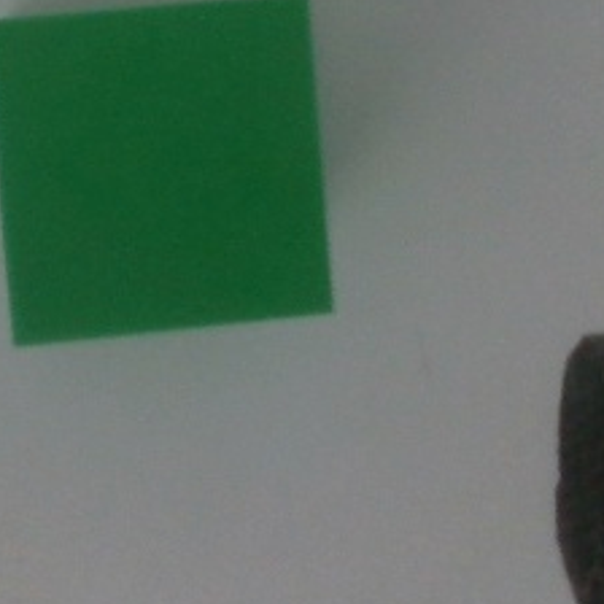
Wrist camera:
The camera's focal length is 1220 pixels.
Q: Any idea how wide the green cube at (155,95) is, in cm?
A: I'd estimate 4.6cm.
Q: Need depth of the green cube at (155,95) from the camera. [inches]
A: 7.0in.
